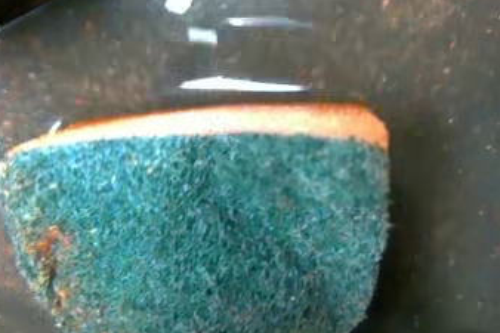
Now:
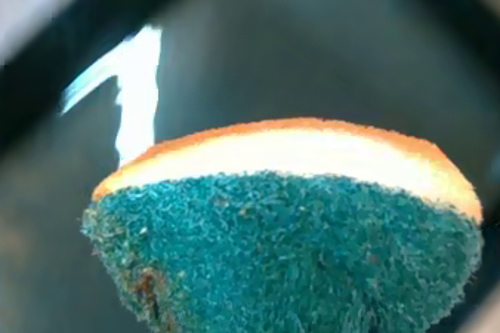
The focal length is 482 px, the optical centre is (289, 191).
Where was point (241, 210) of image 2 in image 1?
moved
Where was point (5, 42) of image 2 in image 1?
out of view
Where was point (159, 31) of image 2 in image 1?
out of view
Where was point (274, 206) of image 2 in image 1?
moved
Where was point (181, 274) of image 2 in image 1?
moved
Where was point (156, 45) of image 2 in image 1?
out of view
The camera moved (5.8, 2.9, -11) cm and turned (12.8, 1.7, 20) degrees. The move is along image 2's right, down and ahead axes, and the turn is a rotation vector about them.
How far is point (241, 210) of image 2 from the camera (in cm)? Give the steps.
In image 1: it moved, so can't triangulate
Estimated depth ≈ 6.4 cm
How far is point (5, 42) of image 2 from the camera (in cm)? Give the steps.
In image 1: out of view, so can't triangulate
Estimated depth ≈ 20.1 cm
